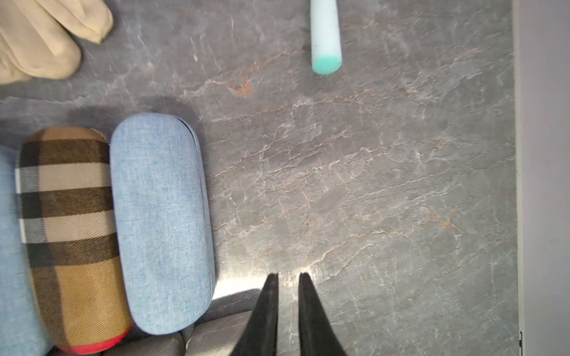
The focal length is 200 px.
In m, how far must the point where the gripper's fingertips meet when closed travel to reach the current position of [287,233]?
0.10

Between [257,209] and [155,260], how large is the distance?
89 millimetres

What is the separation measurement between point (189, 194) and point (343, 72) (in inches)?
7.09

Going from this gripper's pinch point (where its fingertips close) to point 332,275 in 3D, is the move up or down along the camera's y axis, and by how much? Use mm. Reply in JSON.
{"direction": "down", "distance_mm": 49}

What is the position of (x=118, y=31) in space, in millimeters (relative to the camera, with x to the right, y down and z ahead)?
(-144, -113, 171)

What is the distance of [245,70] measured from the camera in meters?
0.19

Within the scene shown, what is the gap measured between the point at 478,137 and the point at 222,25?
298 mm

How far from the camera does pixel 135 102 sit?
6.90 inches

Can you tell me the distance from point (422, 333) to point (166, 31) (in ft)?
1.29

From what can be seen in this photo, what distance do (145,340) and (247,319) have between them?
0.09 metres

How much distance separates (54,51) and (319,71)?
211mm

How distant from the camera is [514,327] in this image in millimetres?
248

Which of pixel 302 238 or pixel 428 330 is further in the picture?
pixel 428 330

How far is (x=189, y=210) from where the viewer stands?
0.16 metres

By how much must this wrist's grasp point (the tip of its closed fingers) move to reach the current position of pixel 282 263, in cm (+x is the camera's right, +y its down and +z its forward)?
(-0.4, 3.4, 10.4)

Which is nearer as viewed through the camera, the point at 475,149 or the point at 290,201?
the point at 290,201

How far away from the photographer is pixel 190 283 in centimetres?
16.3

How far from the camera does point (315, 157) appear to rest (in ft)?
0.66

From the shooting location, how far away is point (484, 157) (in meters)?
0.23

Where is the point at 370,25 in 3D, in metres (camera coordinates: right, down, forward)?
(0.088, -0.143, 0.206)

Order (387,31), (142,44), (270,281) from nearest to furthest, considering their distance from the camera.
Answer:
1. (270,281)
2. (142,44)
3. (387,31)

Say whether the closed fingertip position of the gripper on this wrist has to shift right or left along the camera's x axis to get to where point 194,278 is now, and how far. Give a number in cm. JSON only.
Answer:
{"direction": "left", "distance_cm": 7.6}

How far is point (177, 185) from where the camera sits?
6.12 inches

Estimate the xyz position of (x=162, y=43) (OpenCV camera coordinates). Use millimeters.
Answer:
(-109, -107, 177)

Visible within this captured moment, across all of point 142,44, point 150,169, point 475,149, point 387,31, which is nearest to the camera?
point 150,169

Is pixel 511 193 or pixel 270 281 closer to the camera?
pixel 270 281

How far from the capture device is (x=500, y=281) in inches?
9.55
